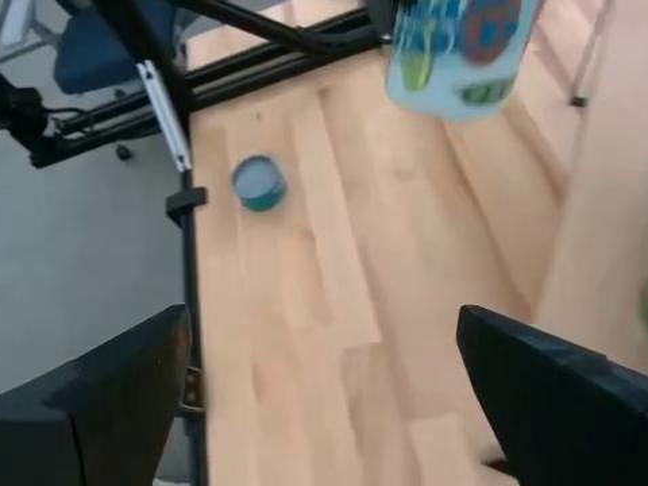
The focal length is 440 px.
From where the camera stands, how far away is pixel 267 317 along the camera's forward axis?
0.482 m

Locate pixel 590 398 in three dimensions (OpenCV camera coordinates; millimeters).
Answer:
(40, 24, 70)

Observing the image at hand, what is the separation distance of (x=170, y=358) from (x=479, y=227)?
1.428 ft

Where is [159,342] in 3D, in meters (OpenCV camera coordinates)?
(-0.032, 0.019, 0.083)

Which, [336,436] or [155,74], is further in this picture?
[155,74]

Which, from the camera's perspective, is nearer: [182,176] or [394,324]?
[394,324]

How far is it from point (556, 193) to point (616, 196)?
173mm

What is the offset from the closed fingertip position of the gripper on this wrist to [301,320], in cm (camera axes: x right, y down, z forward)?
(-2.7, 6.4, 36.2)

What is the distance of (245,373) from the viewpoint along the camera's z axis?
458mm

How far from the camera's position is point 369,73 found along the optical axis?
2.020ft

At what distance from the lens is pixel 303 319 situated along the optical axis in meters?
0.472

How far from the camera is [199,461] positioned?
1.397ft

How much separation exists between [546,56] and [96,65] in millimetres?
1454

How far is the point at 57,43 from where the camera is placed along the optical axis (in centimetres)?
168.7

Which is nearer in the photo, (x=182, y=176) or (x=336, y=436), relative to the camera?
(x=336, y=436)

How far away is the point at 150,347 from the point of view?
7.9 cm

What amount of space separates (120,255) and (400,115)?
1.396 m

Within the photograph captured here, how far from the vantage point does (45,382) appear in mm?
64

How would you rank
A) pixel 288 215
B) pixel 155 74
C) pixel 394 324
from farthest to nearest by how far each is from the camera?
pixel 155 74
pixel 288 215
pixel 394 324

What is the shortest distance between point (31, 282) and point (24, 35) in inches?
36.96

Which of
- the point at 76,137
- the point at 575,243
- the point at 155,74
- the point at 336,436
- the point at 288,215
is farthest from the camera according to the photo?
the point at 76,137

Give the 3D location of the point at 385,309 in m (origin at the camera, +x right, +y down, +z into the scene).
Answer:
(0.062, 0.069, 0.458)

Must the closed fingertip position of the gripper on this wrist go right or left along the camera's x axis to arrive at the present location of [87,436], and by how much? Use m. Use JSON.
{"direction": "left", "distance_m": 0.036}

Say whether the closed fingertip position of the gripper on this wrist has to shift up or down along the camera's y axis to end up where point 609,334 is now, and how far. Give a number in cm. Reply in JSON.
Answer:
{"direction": "down", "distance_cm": 3.4}

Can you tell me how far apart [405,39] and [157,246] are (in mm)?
1550

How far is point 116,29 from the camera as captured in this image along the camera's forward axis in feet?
1.740

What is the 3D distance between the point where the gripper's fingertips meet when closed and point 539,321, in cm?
21.9
